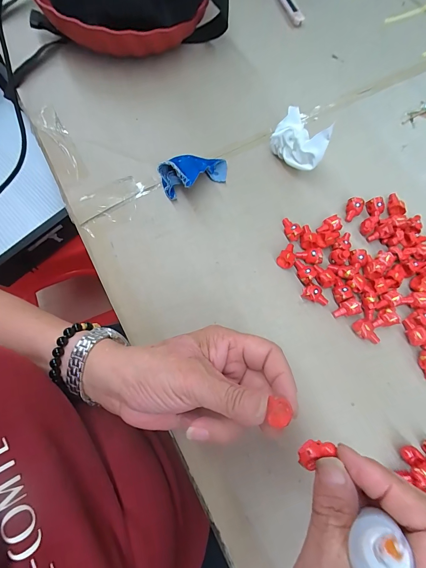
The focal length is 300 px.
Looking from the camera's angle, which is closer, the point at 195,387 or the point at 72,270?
the point at 195,387

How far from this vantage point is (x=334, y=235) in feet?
1.01

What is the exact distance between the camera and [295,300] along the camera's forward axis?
29.7 cm

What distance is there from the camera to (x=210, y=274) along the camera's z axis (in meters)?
0.31

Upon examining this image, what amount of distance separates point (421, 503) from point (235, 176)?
30.9cm

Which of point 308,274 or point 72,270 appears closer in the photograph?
point 308,274

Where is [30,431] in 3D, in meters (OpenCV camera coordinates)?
(-0.105, 0.085, 0.172)

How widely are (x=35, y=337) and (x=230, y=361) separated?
0.16 m

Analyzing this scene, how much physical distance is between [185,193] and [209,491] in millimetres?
290

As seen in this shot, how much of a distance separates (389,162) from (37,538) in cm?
44.1

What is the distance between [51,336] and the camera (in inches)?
9.57

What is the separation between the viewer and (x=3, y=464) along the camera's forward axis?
15.6 centimetres

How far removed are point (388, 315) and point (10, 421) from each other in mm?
302

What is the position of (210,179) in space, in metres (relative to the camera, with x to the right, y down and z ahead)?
(-0.002, -0.117, 0.334)

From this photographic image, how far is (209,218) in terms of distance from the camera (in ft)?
1.06

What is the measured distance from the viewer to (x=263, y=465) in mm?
257

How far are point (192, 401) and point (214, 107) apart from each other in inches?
14.20

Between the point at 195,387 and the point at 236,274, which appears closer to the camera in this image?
the point at 195,387

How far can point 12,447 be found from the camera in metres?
0.16

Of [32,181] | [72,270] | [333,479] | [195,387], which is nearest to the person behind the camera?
[333,479]

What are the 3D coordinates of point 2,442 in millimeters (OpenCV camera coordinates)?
(-113, 85, 161)

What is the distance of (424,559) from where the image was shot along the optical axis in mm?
115

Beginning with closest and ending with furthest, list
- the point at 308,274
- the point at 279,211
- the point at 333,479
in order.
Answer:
the point at 333,479 < the point at 308,274 < the point at 279,211
